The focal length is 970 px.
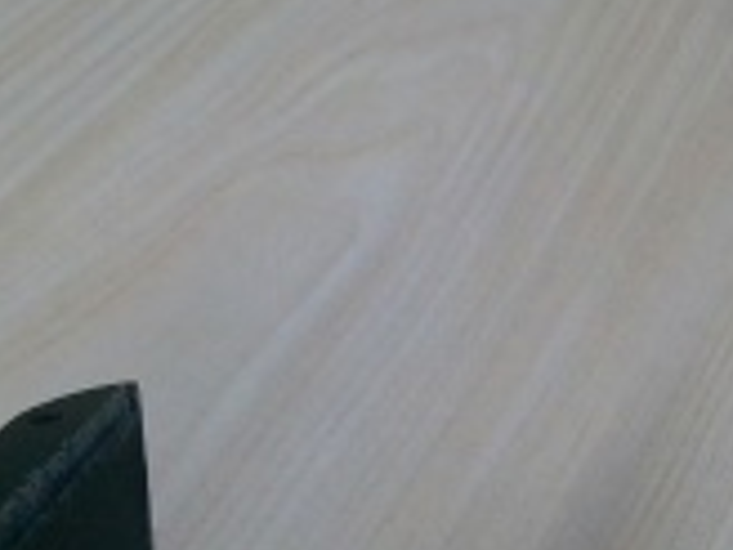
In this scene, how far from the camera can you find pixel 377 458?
0.528 ft

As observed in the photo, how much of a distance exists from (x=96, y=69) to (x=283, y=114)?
4.1cm

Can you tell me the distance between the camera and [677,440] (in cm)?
16.4

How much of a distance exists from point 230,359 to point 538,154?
7.8cm

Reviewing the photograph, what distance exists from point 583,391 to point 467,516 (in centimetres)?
3.2

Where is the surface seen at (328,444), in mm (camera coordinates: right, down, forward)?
(-6, 29, 162)

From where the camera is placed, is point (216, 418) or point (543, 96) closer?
point (216, 418)

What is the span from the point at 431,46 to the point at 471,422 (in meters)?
0.093

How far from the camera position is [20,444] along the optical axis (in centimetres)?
8.1

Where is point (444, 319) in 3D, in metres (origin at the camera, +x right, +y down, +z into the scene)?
(0.015, 0.008, 0.178)

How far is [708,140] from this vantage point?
206 millimetres

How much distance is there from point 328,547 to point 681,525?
5.8cm

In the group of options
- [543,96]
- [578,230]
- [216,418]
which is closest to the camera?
[216,418]

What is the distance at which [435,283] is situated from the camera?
0.183 meters

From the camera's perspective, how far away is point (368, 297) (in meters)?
0.180

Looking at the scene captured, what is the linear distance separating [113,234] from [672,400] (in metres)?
0.108

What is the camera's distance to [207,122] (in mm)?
205

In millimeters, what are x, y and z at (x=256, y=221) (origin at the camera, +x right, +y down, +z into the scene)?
(-21, -10, 190)

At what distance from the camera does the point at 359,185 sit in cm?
19.6

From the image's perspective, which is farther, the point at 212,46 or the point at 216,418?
the point at 212,46

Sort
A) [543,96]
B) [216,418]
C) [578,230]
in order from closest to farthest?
[216,418]
[578,230]
[543,96]

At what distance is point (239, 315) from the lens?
0.582 ft

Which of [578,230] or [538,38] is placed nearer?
[578,230]
